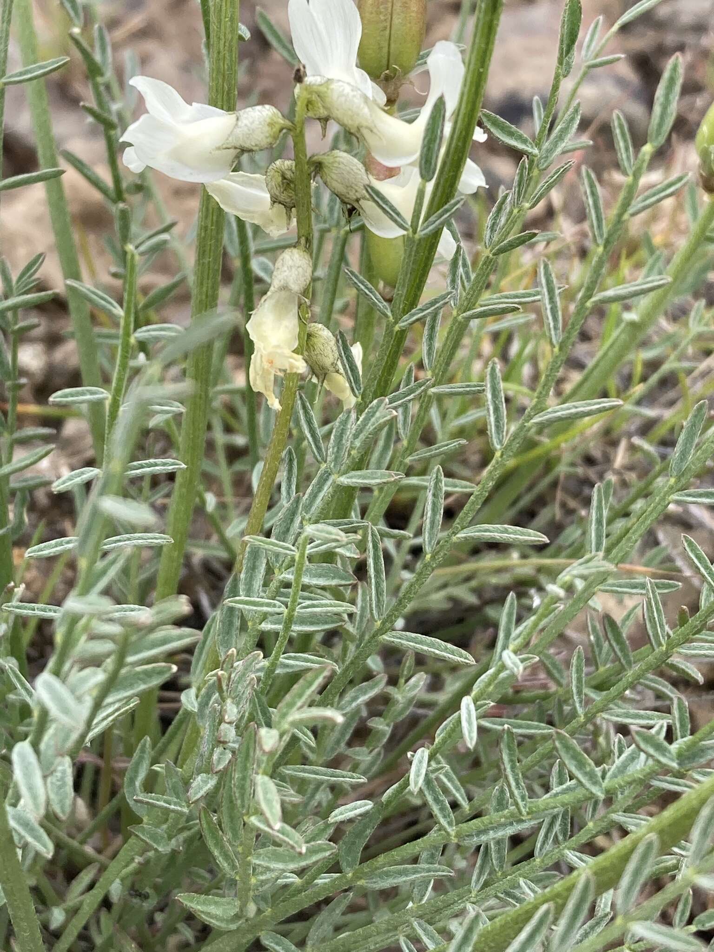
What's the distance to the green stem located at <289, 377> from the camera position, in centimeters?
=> about 18.8 cm
